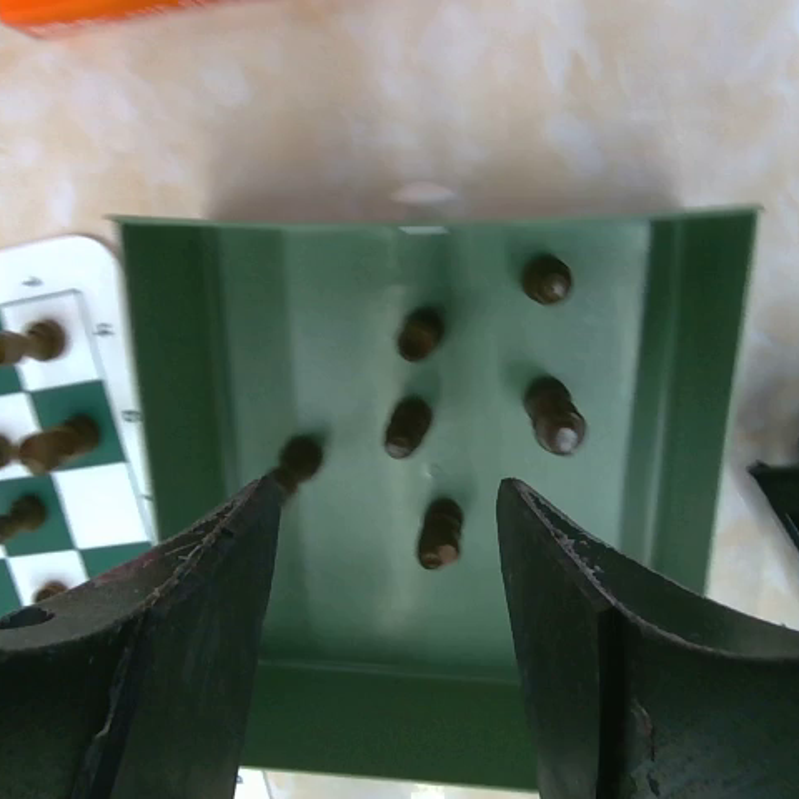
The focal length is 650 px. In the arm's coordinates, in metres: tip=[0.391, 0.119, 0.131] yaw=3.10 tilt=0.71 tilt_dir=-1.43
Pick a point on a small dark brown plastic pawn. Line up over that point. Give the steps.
Small dark brown plastic pawn: at (558, 423)
Going straight down, the gripper lands at: (434, 403)
Error right in the picture ≈ 0.046 m
Error up in the picture ≈ 0.002 m
Picture right, in the arm's axes = (cos(yaw), sin(yaw)) = (cos(3.10), sin(3.10)) = (-0.999, 0.042)
Picture up, in the arm's axes = (-sin(yaw), cos(yaw)) = (-0.042, -0.999)
Move = error right · picture right + error up · picture up = 0.046 · (-0.999, 0.042) + 0.002 · (-0.042, -0.999) = (-0.046, 0.000) m
Goal = tip + move = (0.391, 0.119) + (-0.046, 0.000) = (0.345, 0.119) m
Length of the move = √((-0.046)² + 0.000²) = 0.046 m
Lined up to begin with (within 0.02 m)? 0.046 ≥ 0.02, so no
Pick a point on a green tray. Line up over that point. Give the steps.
Green tray: at (265, 325)
Going straight down, the gripper lands at: (434, 403)
Error right in the picture ≈ -0.069 m
Error up in the picture ≈ 0.030 m
Picture right, in the arm's axes = (cos(yaw), sin(yaw)) = (cos(3.10), sin(3.10)) = (-0.999, 0.042)
Picture up, in the arm's axes = (-sin(yaw), cos(yaw)) = (-0.042, -0.999)
Move = error right · picture right + error up · picture up = -0.069 · (-0.999, 0.042) + 0.030 · (-0.042, -0.999) = (0.068, -0.033) m
Goal = tip + move = (0.391, 0.119) + (0.068, -0.033) = (0.459, 0.086) m
Length of the move = √(0.068² + (-0.033)²) = 0.076 m
Lined up to begin with (within 0.02 m)? 0.076 ≥ 0.02, so no
